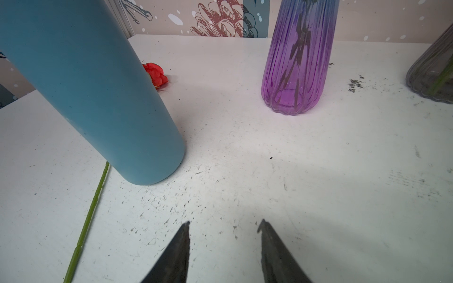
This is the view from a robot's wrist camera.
After a horizontal flip (left swapped with right), which half of the image would the matte blue vase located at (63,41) be in, left or right?
[a] right
[b] left
[a] right

Where should a robot be, left or right of the matte blue vase, to push it away from the side edge of the picture it's nearest?
[a] left
[b] right
[a] left

Suppose the image were accidentally flipped top-to-bottom. On which side of centre would the red flower located at (153,69) then be, right or left?
[a] right
[b] left
[b] left

To slide the red flower located at (153,69) to the horizontal centre of the photo, which way should it move, left or right?
[a] left
[b] right
[b] right

